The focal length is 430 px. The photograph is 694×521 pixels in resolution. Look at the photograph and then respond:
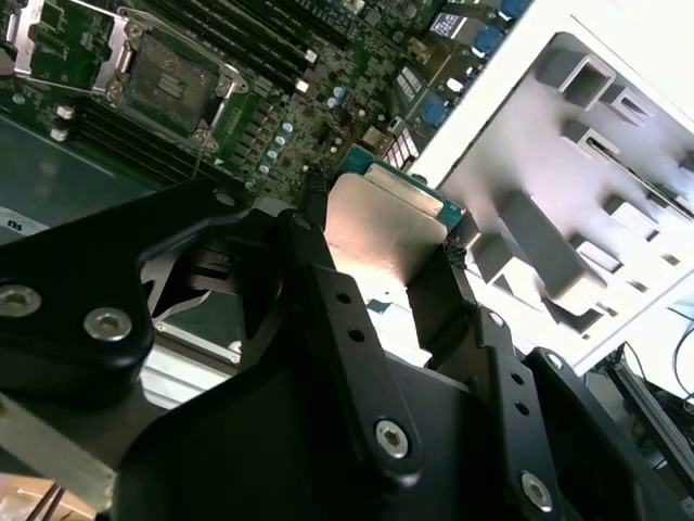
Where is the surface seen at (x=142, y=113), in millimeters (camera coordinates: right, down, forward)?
(-161, -116, 340)

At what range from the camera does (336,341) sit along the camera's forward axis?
74mm

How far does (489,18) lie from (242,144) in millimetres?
209

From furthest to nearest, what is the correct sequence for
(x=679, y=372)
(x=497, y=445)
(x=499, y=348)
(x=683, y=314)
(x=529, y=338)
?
1. (x=679, y=372)
2. (x=683, y=314)
3. (x=529, y=338)
4. (x=499, y=348)
5. (x=497, y=445)

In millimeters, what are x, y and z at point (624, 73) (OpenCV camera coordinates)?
(225, -150, 343)

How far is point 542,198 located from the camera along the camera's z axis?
1.299 feet

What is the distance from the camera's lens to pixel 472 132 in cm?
20.2

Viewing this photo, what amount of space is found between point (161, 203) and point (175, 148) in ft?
0.956

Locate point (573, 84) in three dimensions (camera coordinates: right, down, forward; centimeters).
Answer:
(17.8, -13.6, 33.2)

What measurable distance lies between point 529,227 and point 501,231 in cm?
5.9

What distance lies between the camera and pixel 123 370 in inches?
2.37

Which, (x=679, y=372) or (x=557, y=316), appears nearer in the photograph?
(x=557, y=316)

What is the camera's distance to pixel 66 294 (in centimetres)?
6.4

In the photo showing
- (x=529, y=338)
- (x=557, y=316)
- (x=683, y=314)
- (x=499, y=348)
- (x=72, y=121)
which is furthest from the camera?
(x=683, y=314)

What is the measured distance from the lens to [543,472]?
71 millimetres

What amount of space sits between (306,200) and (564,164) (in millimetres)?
331

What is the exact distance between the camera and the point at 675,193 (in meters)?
0.372

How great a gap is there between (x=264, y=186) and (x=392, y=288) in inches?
9.71

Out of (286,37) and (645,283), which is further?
(645,283)

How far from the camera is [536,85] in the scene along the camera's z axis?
0.346 m

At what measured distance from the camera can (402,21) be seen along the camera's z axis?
12.15 inches

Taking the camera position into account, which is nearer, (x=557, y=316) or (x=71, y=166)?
(x=71, y=166)

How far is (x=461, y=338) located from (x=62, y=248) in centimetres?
9.5
